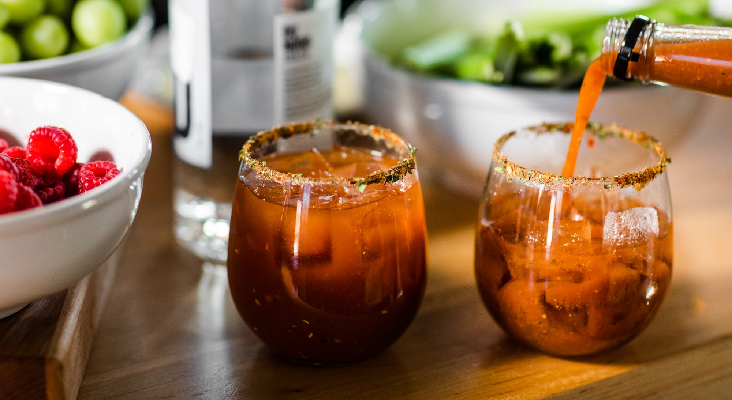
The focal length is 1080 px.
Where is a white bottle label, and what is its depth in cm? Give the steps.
Position in the image: (303, 65)
Endpoints: (299, 119), (306, 11)
Size in the image = √((306 − 299)² + (119 − 11)²) = 108 px
Physical size ≈ 6.0 cm
Depth = focal length × physical size ÷ size in the image = 1080 × 6.0 ÷ 108 = 60.0 cm
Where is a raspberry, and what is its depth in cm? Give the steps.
Position in the image: (51, 150)
Endpoints: (27, 138), (75, 161)
Size in the image = √((75 − 27)² + (161 − 138)²) = 53 px
Physical size ≈ 2.3 cm
Depth = focal length × physical size ÷ size in the image = 1080 × 2.3 ÷ 53 = 46.9 cm
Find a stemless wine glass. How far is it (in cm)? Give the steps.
Position in the image: (326, 240)
Endpoints: (326, 360), (328, 123)
Size in the image = √((328 − 326)² + (360 − 123)²) = 237 px
Physical size ≈ 10.5 cm
Depth = focal length × physical size ÷ size in the image = 1080 × 10.5 ÷ 237 = 47.8 cm
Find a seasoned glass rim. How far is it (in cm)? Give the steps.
Position in the image: (329, 180)
Endpoints: (240, 150), (414, 158)
Size in the image = √((414 − 240)² + (158 − 150)²) = 174 px
Physical size ≈ 7.8 cm
Depth = focal length × physical size ÷ size in the image = 1080 × 7.8 ÷ 174 = 48.4 cm
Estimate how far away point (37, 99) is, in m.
0.513
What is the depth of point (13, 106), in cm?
51.6
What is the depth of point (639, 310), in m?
0.493
